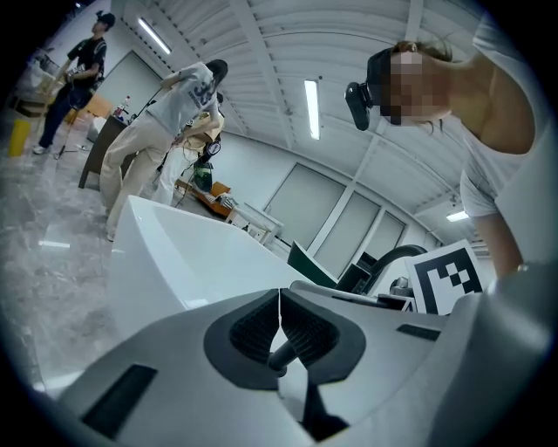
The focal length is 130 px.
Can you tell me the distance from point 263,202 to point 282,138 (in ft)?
6.604

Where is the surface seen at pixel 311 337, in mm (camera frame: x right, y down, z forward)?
(23, 78, 74)

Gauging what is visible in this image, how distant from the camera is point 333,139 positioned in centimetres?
240.9

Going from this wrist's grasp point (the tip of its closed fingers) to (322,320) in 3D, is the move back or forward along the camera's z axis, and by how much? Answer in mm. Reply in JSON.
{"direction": "back", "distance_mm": 39}

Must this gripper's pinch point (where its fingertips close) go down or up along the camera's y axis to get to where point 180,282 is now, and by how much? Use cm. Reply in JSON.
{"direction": "down", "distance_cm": 5.6}

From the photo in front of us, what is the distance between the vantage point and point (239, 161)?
400.5cm

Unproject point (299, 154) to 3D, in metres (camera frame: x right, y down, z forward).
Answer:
(0.633, -2.088, 3.596)

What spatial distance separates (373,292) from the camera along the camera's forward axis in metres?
2.495

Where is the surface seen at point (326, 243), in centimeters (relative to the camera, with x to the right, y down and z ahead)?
(117.8, 43.0, 307.8)

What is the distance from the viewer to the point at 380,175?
7.905 ft

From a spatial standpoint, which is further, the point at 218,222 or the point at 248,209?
the point at 248,209

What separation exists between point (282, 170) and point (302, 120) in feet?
4.899

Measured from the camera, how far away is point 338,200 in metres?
3.105

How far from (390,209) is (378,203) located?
33.9 centimetres

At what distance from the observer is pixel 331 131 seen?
2.231 m

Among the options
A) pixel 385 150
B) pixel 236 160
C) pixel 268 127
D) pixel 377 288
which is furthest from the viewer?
pixel 236 160

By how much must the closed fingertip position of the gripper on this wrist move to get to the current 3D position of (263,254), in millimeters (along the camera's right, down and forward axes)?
(-96, 125, 685)

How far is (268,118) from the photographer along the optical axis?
2.895 m

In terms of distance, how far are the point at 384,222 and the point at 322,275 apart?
8.268ft

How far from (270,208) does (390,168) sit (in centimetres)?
292.5

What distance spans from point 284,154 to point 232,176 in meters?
1.796

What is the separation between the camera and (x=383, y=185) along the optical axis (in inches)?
102.66

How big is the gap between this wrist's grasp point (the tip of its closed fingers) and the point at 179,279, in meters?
0.229

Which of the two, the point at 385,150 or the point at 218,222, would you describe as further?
the point at 385,150

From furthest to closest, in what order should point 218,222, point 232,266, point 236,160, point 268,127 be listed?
point 236,160, point 268,127, point 218,222, point 232,266

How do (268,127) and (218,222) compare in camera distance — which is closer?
(218,222)

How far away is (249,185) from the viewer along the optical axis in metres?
3.798
